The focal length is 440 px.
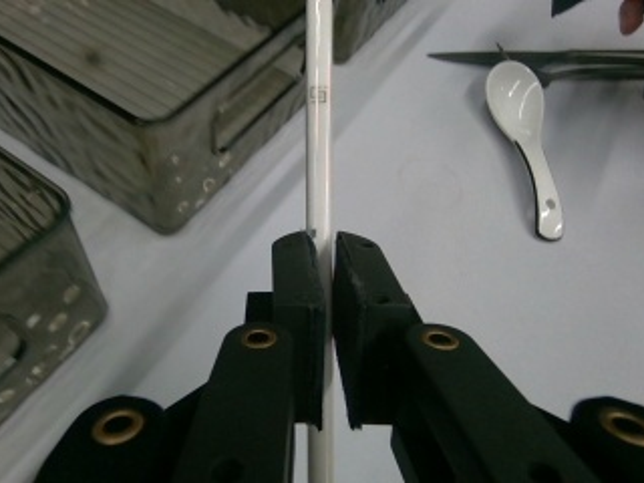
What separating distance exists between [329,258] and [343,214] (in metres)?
0.145

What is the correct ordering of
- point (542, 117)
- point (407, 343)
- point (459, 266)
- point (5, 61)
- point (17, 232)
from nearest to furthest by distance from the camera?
point (407, 343) < point (5, 61) < point (17, 232) < point (459, 266) < point (542, 117)

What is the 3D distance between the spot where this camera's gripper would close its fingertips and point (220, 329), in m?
0.097

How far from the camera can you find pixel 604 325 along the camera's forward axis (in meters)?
0.236

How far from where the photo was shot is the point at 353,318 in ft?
0.263

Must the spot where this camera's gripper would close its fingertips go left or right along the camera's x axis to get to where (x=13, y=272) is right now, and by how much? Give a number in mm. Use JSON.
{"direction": "left", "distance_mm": 89}

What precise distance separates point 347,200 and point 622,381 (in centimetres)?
15.9

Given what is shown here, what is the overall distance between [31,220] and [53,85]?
0.175 feet

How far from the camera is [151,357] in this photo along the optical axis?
7.08 inches

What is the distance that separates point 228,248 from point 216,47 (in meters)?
0.161

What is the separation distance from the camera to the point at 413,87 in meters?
0.311

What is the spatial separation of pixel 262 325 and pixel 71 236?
0.094 m

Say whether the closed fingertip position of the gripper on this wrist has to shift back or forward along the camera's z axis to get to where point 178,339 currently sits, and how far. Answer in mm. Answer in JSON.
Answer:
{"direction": "forward", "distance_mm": 73}

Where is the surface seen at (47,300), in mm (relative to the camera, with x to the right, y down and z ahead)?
(-92, 20, 138)

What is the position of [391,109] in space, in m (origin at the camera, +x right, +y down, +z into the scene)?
(0.045, -0.088, 0.294)

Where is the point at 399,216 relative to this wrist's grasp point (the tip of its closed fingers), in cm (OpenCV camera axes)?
(4.2, -2.0, 13.4)

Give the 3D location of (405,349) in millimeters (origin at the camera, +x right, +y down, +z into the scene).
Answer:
(13, 17, 71)

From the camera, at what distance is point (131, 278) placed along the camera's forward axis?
19.6 centimetres

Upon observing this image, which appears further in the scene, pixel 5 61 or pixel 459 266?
pixel 459 266

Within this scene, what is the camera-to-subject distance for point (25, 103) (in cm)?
18.5

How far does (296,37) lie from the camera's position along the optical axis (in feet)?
0.693

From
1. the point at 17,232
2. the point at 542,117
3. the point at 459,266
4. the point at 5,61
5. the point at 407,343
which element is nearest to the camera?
the point at 407,343

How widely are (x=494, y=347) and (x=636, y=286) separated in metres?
0.101

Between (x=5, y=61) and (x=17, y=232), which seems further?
(x=17, y=232)

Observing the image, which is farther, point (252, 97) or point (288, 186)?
point (288, 186)

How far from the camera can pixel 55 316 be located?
14.8 cm

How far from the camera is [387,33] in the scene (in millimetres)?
342
